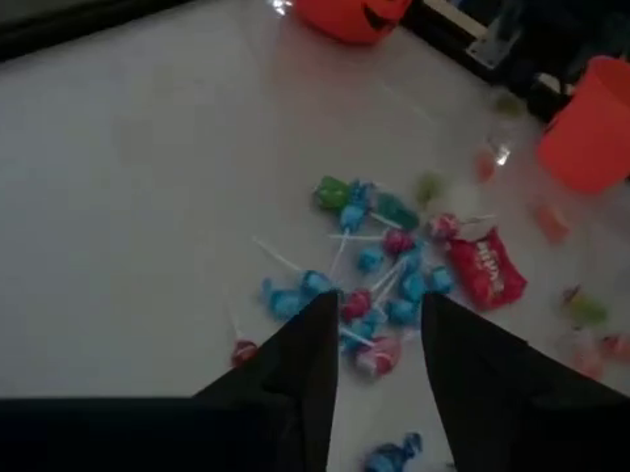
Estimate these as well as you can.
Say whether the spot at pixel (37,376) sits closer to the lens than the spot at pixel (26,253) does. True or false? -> True
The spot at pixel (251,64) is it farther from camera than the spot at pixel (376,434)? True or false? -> True
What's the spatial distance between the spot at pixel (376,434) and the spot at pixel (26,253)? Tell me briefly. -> Looks like 10.1 inches.
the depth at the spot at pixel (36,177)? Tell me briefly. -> Roughly 12.6 inches from the viewpoint.
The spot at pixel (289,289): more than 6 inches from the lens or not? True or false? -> True
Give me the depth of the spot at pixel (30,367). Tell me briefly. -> 9.8 inches, roughly.
